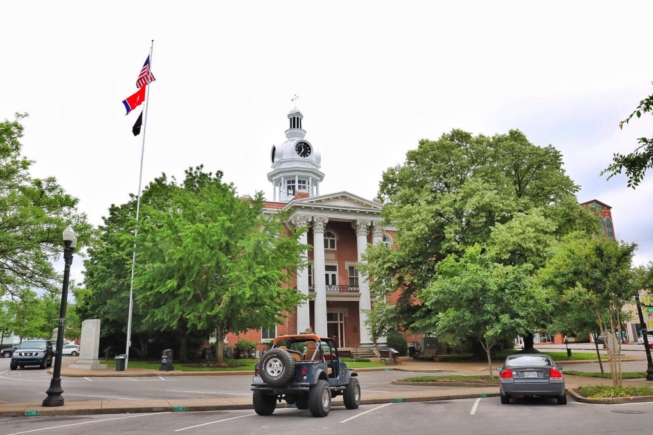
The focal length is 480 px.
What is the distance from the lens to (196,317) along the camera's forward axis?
27.1m

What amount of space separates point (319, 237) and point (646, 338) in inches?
1007

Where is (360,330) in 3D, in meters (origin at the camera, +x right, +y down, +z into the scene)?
(2.89, 9.51, 40.19)

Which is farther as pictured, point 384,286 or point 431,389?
point 384,286

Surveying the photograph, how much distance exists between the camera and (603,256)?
14.1m

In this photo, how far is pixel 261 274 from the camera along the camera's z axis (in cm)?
2578

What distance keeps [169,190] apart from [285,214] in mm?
10008

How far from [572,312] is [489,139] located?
16932 mm

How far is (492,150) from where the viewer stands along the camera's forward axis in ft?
107

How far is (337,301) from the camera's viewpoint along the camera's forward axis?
42906 millimetres

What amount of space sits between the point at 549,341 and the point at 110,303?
63.9 meters

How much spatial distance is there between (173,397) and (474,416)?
9288mm

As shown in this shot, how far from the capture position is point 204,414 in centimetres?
1194

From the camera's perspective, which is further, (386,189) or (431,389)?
(386,189)

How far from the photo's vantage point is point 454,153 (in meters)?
32.9

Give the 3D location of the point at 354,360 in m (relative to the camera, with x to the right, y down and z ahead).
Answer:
(2.07, 10.59, 35.47)

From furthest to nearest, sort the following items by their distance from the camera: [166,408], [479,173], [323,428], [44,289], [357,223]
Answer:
[357,223] > [479,173] > [44,289] > [166,408] > [323,428]

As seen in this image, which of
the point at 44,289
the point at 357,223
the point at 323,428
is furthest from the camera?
the point at 357,223

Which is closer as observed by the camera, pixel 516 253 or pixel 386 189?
pixel 516 253

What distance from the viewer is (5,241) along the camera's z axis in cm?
1357

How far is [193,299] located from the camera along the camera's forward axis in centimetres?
2783

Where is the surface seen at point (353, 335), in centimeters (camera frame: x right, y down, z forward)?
(238, 1051, 4269)

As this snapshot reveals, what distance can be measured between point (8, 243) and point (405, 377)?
17.5 meters
